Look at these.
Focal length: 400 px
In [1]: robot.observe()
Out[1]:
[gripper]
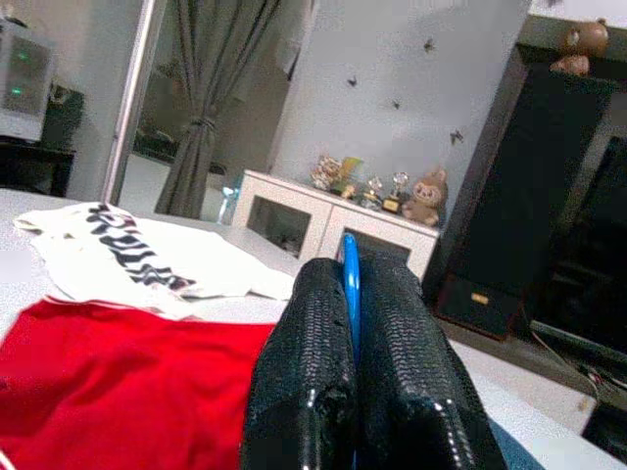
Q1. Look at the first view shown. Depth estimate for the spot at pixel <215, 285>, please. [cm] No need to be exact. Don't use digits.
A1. Seventy centimetres.

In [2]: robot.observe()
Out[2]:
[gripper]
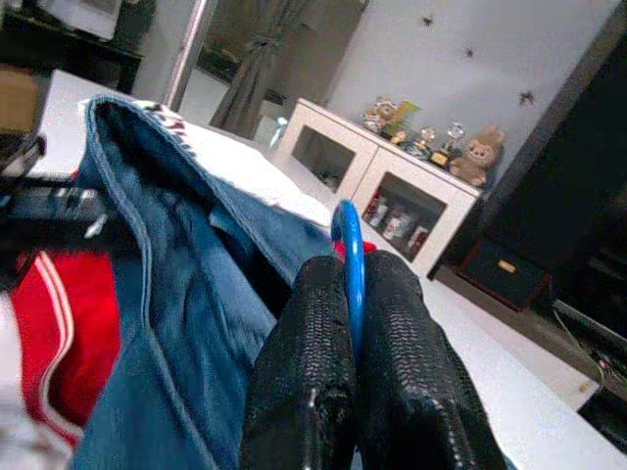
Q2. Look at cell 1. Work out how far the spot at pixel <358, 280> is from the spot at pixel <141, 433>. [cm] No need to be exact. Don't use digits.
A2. Thirty-one centimetres.

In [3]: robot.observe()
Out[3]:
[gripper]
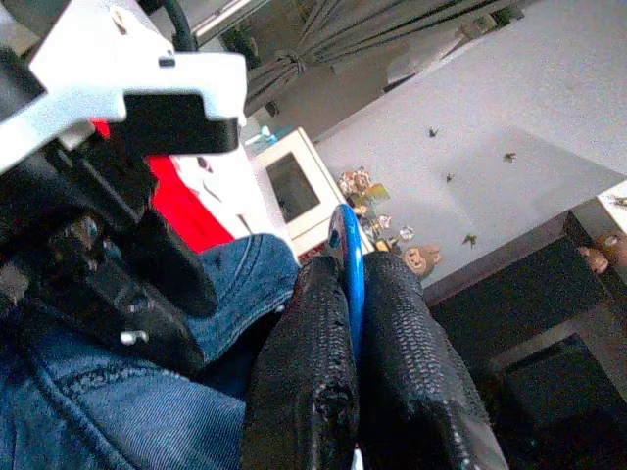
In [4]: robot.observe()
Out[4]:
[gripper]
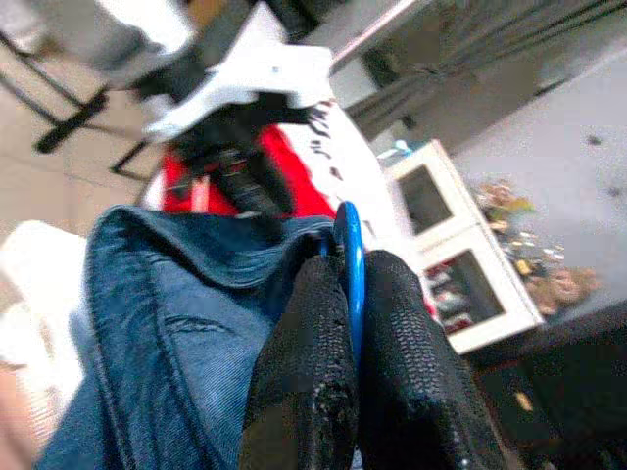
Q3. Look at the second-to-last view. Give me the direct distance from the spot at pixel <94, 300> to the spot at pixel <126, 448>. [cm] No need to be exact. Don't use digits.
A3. Five centimetres.

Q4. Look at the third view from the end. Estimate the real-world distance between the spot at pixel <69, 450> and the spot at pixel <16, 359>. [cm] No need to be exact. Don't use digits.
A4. Eight centimetres.

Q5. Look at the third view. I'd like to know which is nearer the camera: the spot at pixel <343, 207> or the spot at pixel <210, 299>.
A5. The spot at pixel <343, 207>.

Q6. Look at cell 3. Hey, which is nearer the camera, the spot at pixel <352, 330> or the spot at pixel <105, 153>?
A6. The spot at pixel <352, 330>.

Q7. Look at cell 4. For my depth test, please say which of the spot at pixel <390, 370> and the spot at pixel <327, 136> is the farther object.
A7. The spot at pixel <327, 136>.

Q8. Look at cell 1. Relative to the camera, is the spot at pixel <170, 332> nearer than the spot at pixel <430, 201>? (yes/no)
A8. Yes.

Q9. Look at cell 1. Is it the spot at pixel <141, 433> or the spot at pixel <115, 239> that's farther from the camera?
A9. The spot at pixel <115, 239>.

